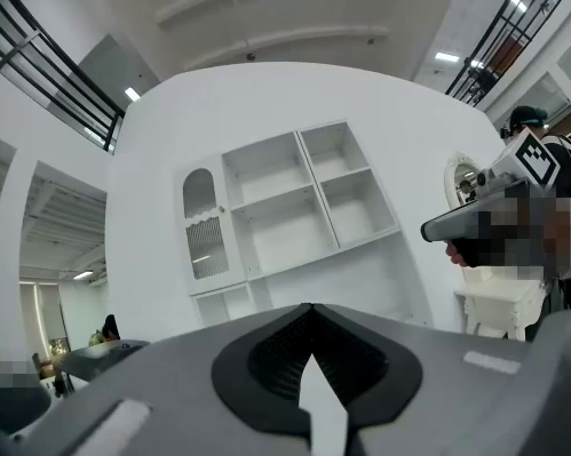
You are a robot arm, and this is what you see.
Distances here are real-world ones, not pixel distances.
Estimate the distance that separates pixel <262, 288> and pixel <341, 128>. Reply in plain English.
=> About 93.8 cm.
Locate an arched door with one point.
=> <203, 233>
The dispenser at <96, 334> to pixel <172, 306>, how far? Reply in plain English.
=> I can't see the dispenser here.
